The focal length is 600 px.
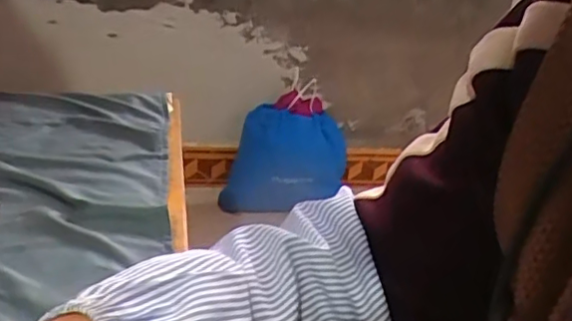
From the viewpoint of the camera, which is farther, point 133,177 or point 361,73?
point 361,73

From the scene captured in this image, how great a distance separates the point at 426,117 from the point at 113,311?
1.758 m

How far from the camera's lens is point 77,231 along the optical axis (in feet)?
1.928

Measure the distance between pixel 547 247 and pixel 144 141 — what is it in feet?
2.147

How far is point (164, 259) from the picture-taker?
0.308m

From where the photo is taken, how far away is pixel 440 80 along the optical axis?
185.1cm

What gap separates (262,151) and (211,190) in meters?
0.346

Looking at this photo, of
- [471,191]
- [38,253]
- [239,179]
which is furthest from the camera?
[239,179]

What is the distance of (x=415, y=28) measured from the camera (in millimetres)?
1717

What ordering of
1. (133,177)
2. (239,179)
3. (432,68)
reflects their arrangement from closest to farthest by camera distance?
(133,177)
(239,179)
(432,68)

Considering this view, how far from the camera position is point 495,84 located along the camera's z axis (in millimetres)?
273

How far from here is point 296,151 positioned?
165.8 centimetres

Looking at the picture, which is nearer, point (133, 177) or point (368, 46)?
point (133, 177)

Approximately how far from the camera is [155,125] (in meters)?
0.885

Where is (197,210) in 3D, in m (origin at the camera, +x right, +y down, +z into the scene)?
(-0.275, 0.157, 1.879)

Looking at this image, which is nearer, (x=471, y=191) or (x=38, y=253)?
(x=471, y=191)

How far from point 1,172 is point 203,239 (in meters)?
1.178

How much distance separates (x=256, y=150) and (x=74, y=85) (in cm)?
60.0

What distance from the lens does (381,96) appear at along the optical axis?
1.835 metres

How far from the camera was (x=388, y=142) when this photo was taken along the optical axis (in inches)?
75.74

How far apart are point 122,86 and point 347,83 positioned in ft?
2.166

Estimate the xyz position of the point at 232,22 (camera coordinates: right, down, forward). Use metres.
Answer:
(-0.153, -0.395, 1.724)

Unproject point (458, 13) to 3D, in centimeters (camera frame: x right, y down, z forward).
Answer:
(44.2, -37.6, 154.0)
